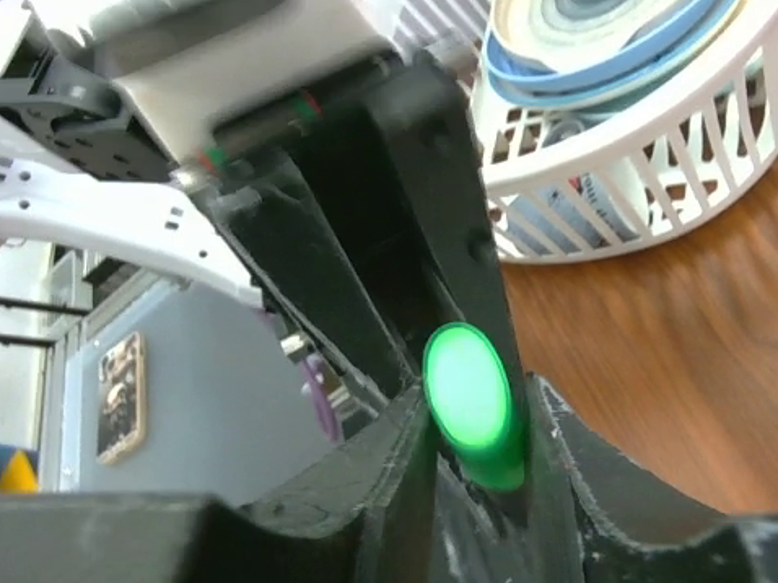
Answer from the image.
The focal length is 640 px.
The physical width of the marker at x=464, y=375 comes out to 1.5 centimetres.
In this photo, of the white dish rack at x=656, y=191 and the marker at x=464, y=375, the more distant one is the white dish rack.
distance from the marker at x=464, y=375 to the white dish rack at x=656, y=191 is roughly 28.8 centimetres
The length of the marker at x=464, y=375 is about 3.6 centimetres.
